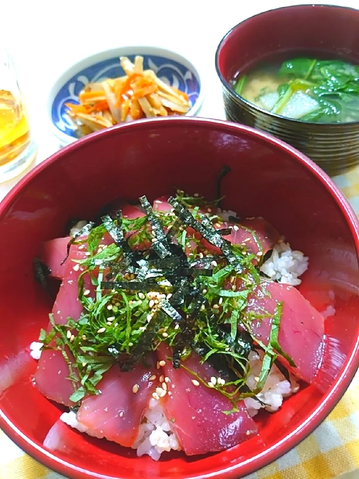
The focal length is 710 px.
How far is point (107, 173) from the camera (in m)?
0.41
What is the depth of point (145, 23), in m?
0.58
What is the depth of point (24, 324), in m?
0.38
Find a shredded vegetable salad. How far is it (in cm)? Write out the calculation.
Pixel: (125, 98)
Edges: (67, 111), (184, 93)
Span in pixels = √((184 - 67)² + (111 - 93)²) = 118 px
True span ≈ 7.9 cm
Depth = focal length × true span / span in pixels = 710 × 7.9 / 118 = 47.5 cm
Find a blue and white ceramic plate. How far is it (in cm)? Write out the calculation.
Pixel: (113, 69)
Edges: (49, 98), (192, 65)
Span in pixels = √((192 - 49)² + (98 - 65)²) = 147 px
True span ≈ 10.4 cm
Depth = focal length × true span / span in pixels = 710 × 10.4 / 147 = 50.2 cm
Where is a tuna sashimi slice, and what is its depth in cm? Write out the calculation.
Pixel: (202, 409)
Edges: (158, 350), (230, 447)
Span in pixels = √((230 - 158)² + (447 - 350)²) = 121 px
True span ≈ 5.9 cm
Depth = focal length × true span / span in pixels = 710 × 5.9 / 121 = 34.6 cm
